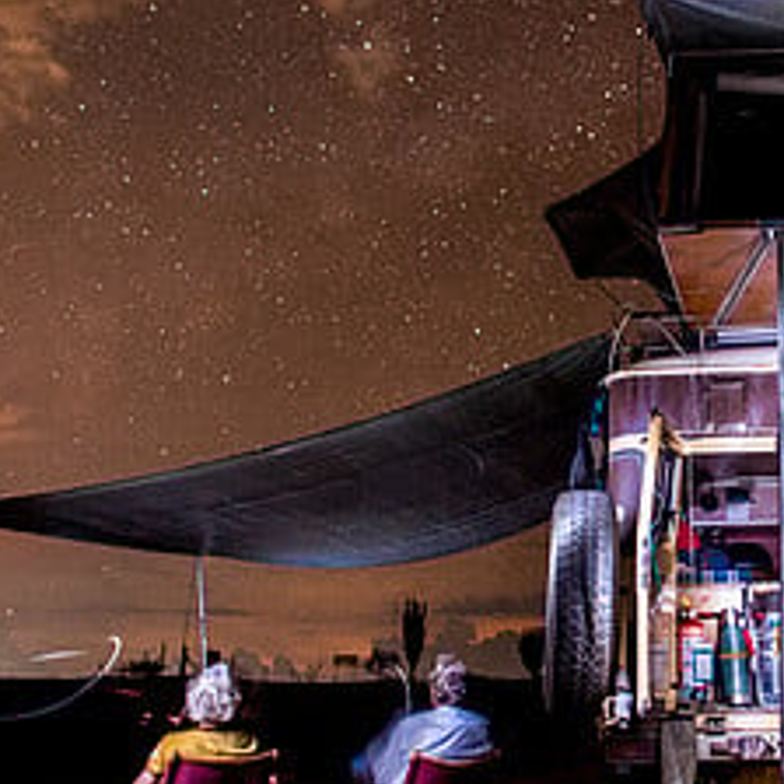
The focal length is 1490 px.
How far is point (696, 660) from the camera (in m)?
6.566
